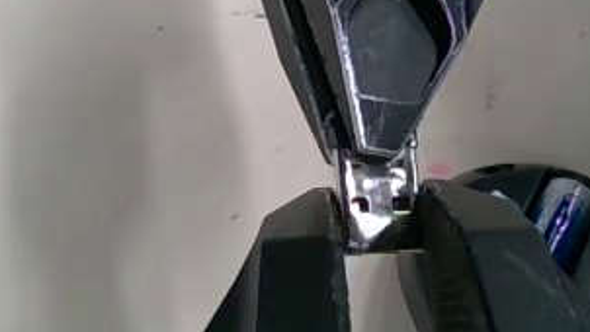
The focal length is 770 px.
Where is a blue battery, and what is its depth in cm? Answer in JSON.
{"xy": [565, 211], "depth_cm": 17.3}
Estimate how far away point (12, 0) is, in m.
0.268
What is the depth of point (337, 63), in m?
0.097
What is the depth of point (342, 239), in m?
0.094
